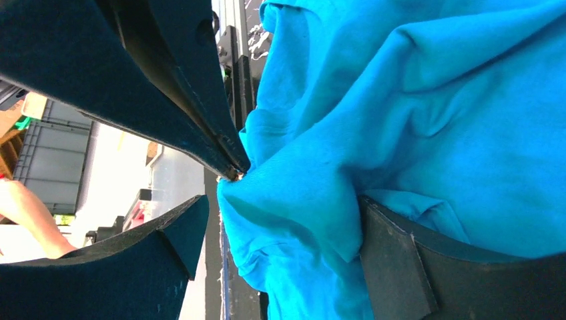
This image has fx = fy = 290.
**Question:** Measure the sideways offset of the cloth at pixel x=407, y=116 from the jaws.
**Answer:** right 6.4 cm

